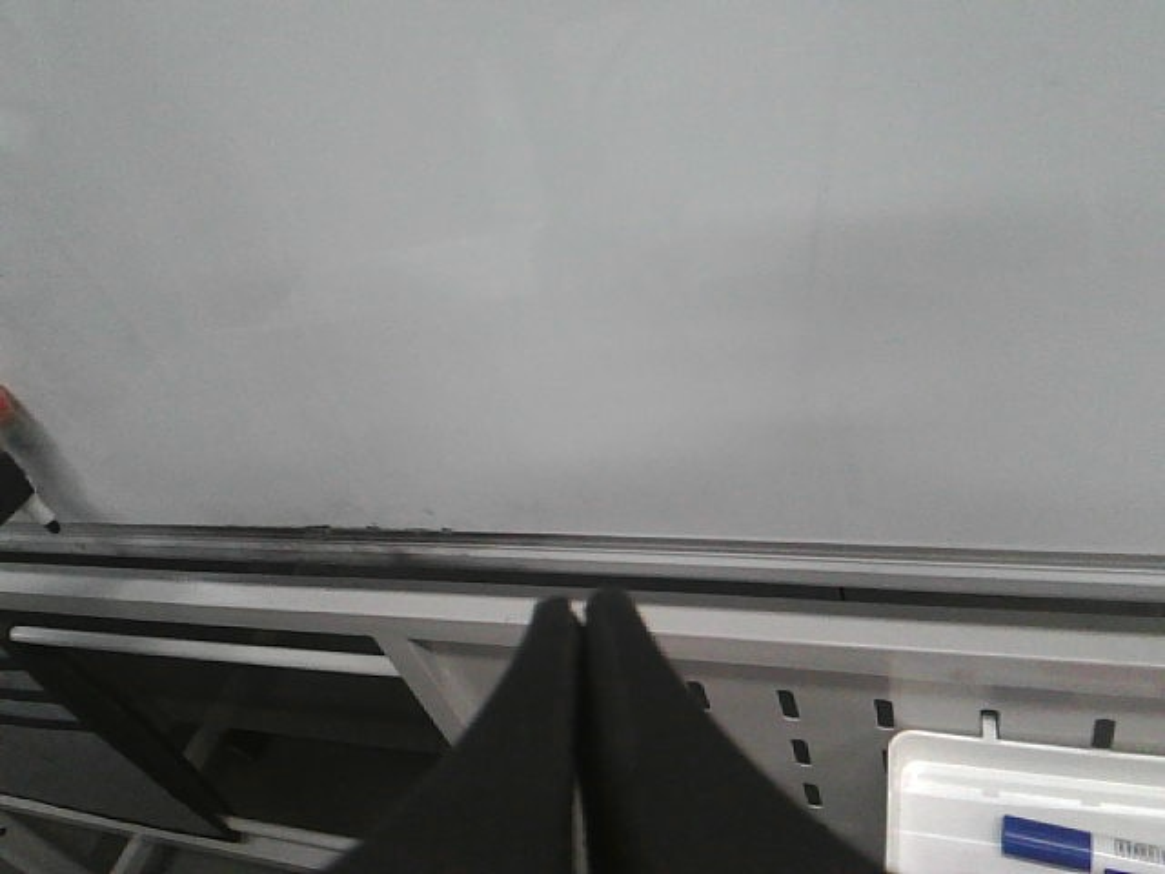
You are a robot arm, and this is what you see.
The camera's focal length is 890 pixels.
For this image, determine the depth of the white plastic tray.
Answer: Estimated at 36.5 cm.
